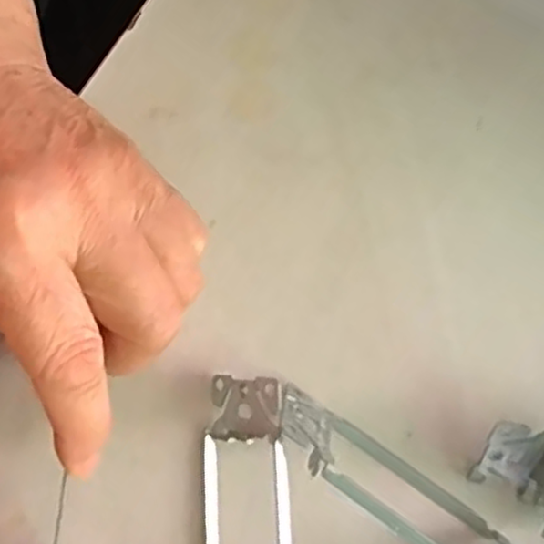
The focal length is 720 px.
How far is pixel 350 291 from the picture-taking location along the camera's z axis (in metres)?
0.28

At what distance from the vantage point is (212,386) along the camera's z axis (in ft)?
0.89

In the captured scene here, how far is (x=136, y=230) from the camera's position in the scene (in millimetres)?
229

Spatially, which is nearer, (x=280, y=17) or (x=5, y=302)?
(x=5, y=302)

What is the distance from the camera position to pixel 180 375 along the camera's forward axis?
0.27 meters

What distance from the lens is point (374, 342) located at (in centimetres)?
27.9

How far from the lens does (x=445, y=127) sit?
0.28m

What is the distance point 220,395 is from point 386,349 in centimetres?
6.3

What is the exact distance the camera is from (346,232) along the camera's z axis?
0.28 m

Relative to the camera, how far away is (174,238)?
0.790ft

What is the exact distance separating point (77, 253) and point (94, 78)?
0.09 meters

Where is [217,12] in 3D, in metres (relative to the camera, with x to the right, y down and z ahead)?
(-0.021, -0.105, 0.280)

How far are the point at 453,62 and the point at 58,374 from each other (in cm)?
17.7

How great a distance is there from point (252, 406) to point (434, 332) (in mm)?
73

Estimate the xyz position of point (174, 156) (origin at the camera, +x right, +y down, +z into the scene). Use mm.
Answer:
(-37, -45, 273)

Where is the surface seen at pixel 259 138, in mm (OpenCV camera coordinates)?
(-5, -52, 278)

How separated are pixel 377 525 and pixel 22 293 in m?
0.15

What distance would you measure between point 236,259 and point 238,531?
0.10 meters

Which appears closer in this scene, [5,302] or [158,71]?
[5,302]

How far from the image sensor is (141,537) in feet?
0.88

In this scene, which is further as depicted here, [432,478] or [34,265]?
[432,478]
